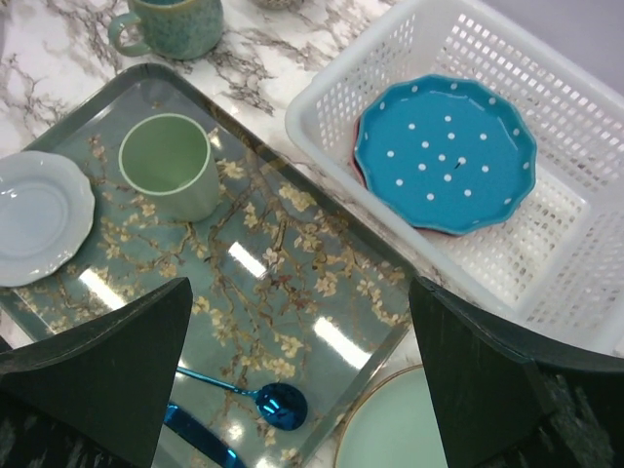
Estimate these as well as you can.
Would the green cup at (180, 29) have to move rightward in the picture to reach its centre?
Yes

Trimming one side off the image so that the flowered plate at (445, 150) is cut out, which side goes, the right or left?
Right

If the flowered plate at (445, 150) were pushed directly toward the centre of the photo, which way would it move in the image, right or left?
Left

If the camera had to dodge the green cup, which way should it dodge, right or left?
Right

